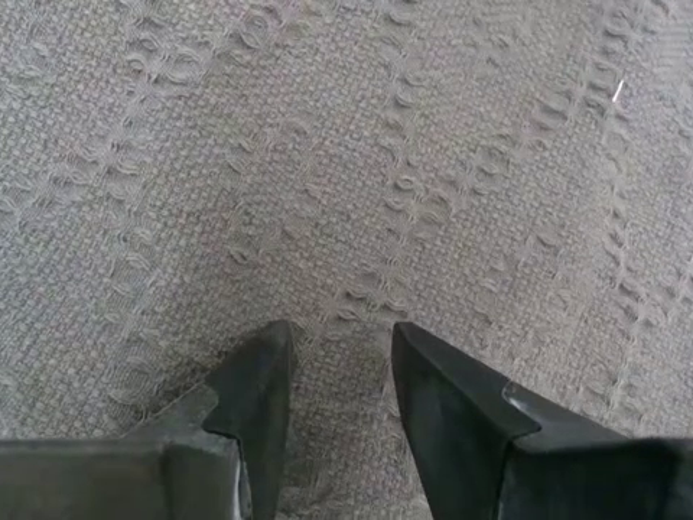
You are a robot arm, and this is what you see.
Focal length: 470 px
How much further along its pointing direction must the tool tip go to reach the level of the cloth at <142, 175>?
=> 18 millimeters
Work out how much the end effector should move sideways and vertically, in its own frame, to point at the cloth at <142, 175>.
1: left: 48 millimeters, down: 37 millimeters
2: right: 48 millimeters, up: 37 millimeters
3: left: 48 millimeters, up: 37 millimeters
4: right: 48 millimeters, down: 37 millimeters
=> 3
